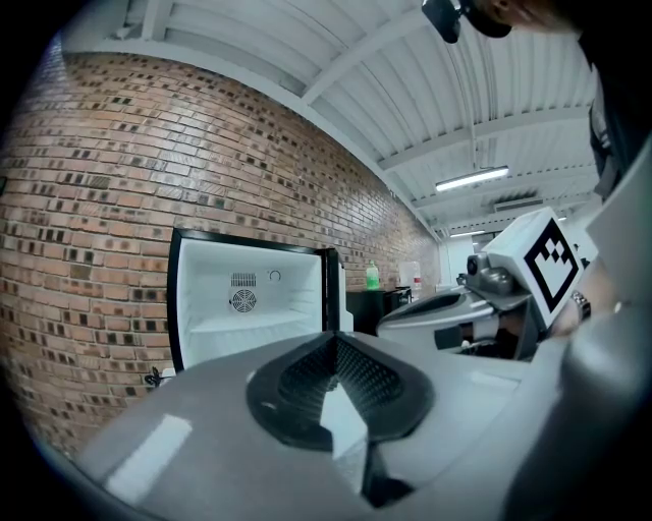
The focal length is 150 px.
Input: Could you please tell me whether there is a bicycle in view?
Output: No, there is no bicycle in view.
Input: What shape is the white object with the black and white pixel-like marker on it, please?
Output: It is shaped like a cube.
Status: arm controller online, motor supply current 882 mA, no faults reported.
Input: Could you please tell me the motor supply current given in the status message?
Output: The motor supply current is 882 mA.
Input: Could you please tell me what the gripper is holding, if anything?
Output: The gripper doesn't appear to be holding anything.
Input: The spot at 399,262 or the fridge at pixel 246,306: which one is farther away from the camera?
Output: the spot at 399,262
